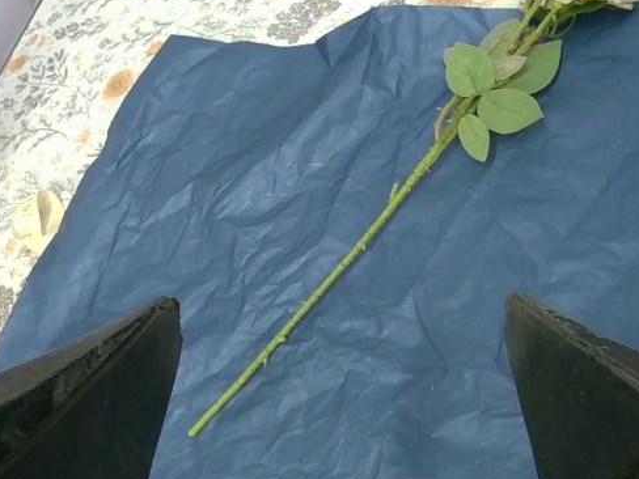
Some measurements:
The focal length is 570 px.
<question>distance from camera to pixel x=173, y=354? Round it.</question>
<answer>About 6 inches.</answer>
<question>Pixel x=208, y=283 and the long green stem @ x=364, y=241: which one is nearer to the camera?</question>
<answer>The long green stem @ x=364, y=241.</answer>
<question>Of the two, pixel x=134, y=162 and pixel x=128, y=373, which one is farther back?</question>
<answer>Pixel x=134, y=162.</answer>
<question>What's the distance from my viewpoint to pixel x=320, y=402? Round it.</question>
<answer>About 14 inches.</answer>
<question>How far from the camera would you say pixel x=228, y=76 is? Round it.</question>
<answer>About 20 inches.</answer>
